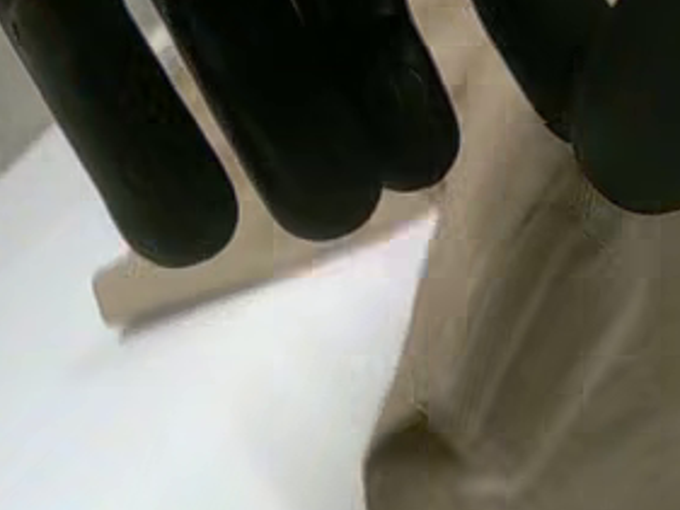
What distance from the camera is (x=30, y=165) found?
713 mm

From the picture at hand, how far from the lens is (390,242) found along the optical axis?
364 mm

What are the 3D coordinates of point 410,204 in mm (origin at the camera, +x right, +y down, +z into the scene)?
(28, -20, 373)

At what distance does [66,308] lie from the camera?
0.496 meters

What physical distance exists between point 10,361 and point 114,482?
0.496 feet

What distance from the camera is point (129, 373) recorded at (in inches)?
16.31

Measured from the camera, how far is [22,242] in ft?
1.980

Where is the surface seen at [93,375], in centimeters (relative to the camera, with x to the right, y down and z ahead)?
(-10.8, 5.3, 43.1)

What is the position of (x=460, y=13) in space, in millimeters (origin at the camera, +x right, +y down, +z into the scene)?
(57, -114, 444)

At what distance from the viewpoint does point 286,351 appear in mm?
358

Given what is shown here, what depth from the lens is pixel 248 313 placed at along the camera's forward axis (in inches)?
15.40

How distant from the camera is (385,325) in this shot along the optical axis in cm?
33.3

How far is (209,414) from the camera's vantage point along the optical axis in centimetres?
36.2
